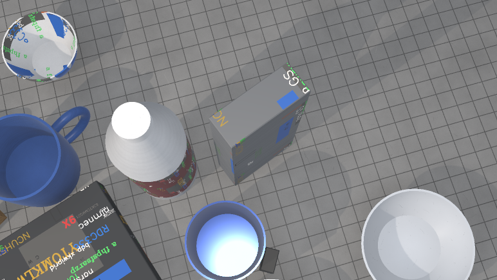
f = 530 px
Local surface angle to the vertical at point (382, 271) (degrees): 40
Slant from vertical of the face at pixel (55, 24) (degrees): 23
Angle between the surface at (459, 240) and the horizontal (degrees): 53
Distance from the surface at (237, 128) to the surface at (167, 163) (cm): 7.7
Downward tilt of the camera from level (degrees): 76
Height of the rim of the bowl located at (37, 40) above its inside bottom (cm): 3.9
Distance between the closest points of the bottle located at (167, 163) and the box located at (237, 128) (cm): 2.4
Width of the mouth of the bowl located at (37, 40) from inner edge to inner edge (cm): 7.9
